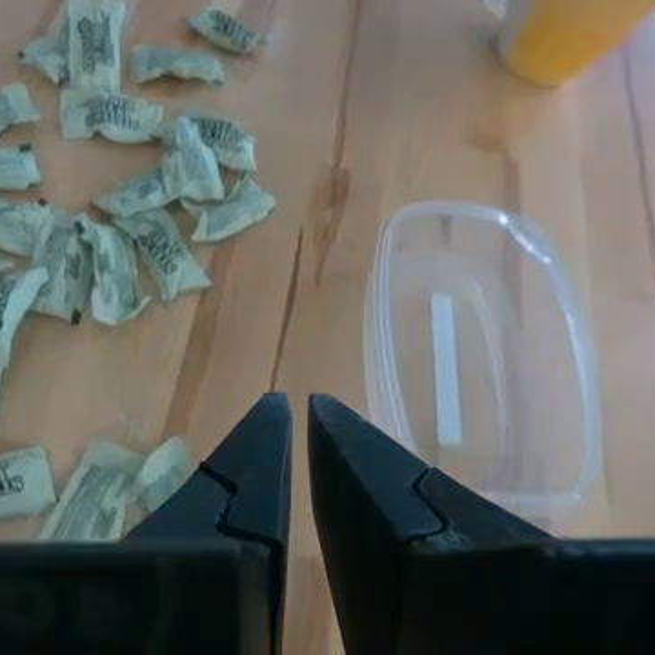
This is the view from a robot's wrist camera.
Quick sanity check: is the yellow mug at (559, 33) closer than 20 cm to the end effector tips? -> no
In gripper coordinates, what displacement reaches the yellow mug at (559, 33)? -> right by 18.0 cm, up by 9.8 cm and forward by 31.6 cm
